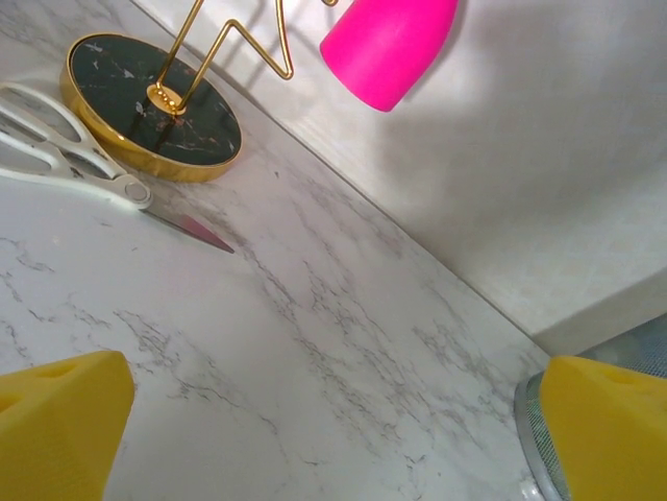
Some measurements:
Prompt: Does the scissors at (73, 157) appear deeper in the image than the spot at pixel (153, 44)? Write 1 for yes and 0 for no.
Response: 0

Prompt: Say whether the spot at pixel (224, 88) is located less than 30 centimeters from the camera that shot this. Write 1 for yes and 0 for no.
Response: 0

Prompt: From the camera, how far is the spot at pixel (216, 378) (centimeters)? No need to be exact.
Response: 27 centimeters

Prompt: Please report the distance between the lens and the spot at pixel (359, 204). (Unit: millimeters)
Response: 537 millimeters

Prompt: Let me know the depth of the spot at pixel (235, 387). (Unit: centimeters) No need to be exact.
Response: 28 centimeters

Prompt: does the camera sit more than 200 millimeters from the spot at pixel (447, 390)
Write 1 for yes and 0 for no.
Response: 1

